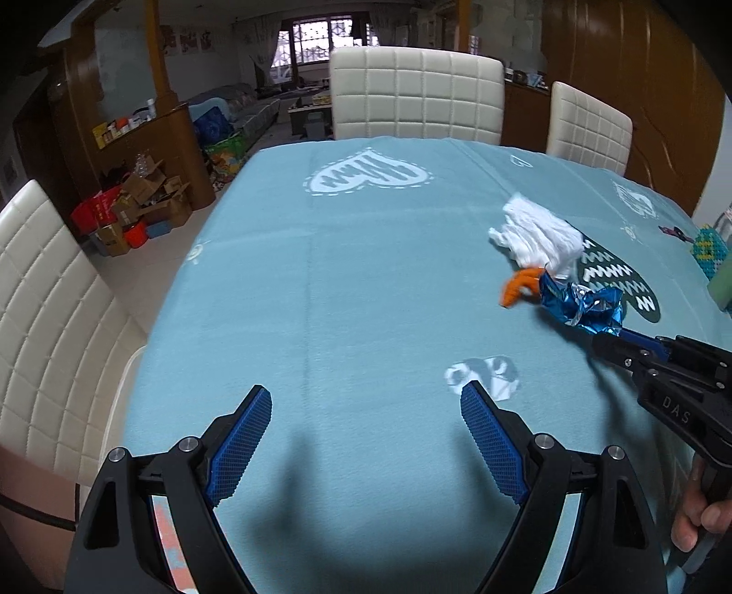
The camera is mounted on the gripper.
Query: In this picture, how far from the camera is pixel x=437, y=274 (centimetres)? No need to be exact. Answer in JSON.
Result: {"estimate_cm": 22}
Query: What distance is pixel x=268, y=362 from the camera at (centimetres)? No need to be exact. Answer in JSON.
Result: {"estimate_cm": 18}
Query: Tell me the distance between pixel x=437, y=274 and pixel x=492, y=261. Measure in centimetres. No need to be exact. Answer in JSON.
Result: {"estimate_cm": 6}
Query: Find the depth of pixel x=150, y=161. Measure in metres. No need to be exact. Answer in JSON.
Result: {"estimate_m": 1.37}
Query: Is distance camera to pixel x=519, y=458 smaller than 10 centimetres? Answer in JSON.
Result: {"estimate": true}
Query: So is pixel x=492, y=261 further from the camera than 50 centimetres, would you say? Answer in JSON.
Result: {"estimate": false}
